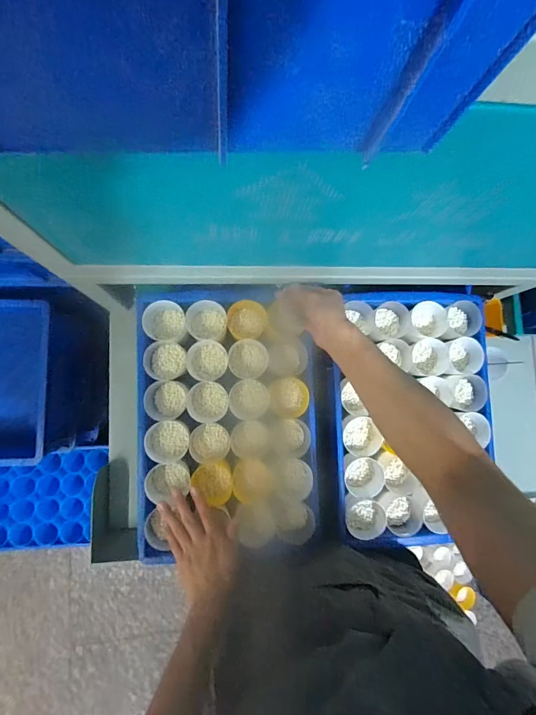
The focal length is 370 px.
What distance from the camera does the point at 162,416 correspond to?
0.585m

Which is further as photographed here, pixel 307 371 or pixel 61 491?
pixel 61 491

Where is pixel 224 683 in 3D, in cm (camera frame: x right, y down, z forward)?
(-5.0, 37.0, 41.6)

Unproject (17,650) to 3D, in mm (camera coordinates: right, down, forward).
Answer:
(-798, 937, 1169)

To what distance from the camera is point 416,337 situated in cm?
62.0

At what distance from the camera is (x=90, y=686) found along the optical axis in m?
1.199

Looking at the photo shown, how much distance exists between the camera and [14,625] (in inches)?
45.81

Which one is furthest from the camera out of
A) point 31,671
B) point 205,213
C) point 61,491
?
point 31,671

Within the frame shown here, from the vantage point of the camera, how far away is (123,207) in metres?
0.344

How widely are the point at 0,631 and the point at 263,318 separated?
1.382 m

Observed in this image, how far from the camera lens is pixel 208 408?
59.0 centimetres

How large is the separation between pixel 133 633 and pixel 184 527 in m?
1.049

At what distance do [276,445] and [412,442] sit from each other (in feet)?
0.855

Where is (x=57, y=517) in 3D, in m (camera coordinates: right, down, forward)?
(-0.577, 0.437, 1.000)

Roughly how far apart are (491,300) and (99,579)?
4.506 ft

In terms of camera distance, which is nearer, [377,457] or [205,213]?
[205,213]

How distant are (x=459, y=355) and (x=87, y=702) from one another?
156.8 centimetres

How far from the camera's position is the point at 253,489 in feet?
1.926

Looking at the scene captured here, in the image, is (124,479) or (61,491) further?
(61,491)

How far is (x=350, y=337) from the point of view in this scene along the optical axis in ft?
1.547

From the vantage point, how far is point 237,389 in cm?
59.5

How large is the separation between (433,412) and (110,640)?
134.8cm

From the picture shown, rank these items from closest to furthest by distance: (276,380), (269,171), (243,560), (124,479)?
1. (269,171)
2. (243,560)
3. (276,380)
4. (124,479)
